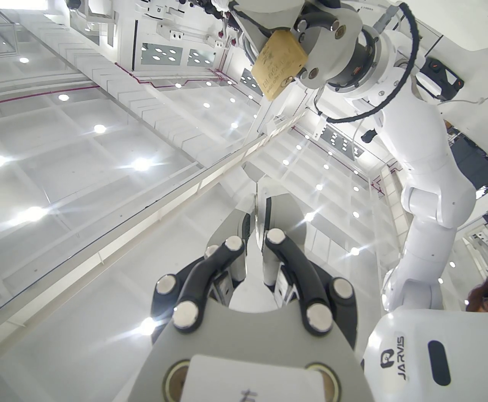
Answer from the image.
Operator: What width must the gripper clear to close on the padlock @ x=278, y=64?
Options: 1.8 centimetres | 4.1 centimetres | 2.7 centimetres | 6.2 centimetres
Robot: 4.1 centimetres
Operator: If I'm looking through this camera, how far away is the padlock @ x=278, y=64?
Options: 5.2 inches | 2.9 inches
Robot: 5.2 inches
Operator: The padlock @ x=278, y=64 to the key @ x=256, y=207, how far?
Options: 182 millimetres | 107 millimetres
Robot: 107 millimetres
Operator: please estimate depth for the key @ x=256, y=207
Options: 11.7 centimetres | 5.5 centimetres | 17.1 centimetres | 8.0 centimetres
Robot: 11.7 centimetres
